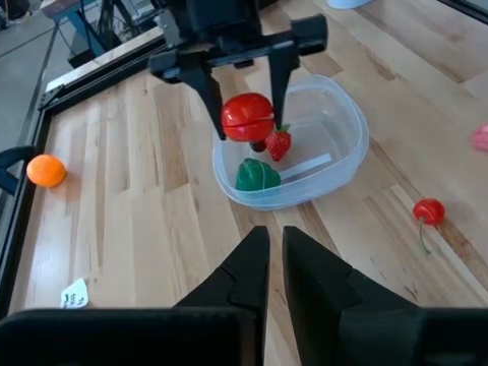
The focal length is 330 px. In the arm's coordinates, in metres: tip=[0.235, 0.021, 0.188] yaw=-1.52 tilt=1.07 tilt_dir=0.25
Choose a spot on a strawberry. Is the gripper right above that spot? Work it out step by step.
Strawberry: pixel (279, 141)
Going straight down, the gripper lands at: (353, 365)
Gap right in the picture ~ -0.037 m
Gap up in the picture ~ 0.235 m
Picture right, in the arm's axes = (cos(yaw), sin(yaw)) = (cos(-1.52), sin(-1.52)) = (0.051, -0.999)
Picture up, in the arm's axes = (-sin(yaw), cos(yaw)) = (0.999, 0.051)
Move = gap right * picture right + gap up * picture up = -0.037 * (0.051, -0.999) + 0.235 * (0.999, 0.051) = (0.233, 0.049) m
Goal = tip + move = (0.235, 0.021) + (0.233, 0.049) = (0.468, 0.070) m
Length of the move = sqrt(0.233**2 + 0.049**2) = 0.238 m
Lined up (within 0.02 m)? 0.238 >= 0.02, so no
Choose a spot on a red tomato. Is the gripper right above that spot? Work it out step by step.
Red tomato: pixel (246, 112)
Going straight down, the gripper lands at: (353, 365)
Gap right in the picture ~ -0.041 m
Gap up in the picture ~ 0.178 m
Picture right, in the arm's axes = (cos(yaw), sin(yaw)) = (cos(-1.52), sin(-1.52)) = (0.051, -0.999)
Picture up, in the arm's axes = (-sin(yaw), cos(yaw)) = (0.999, 0.051)
Move = gap right * picture right + gap up * picture up = -0.041 * (0.051, -0.999) + 0.178 * (0.999, 0.051) = (0.176, 0.050) m
Goal = tip + move = (0.235, 0.021) + (0.176, 0.050) = (0.411, 0.071) m
Length of the move = sqrt(0.176**2 + 0.050**2) = 0.183 m
Lined up (within 0.02 m)? 0.183 >= 0.02, so no
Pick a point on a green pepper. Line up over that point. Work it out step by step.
Green pepper: pixel (258, 178)
Going straight down, the gripper lands at: (353, 365)
Gap right in the picture ~ -0.060 m
Gap up in the picture ~ 0.178 m
Picture right, in the arm's axes = (cos(yaw), sin(yaw)) = (cos(-1.52), sin(-1.52)) = (0.051, -0.999)
Picture up, in the arm's axes = (-sin(yaw), cos(yaw)) = (0.999, 0.051)
Move = gap right * picture right + gap up * picture up = -0.060 * (0.051, -0.999) + 0.178 * (0.999, 0.051) = (0.175, 0.069) m
Goal = tip + move = (0.235, 0.021) + (0.175, 0.069) = (0.410, 0.090) m
Length of the move = sqrt(0.175**2 + 0.069**2) = 0.188 m
Lined up already (within 0.02 m)? 0.188 >= 0.02, so no
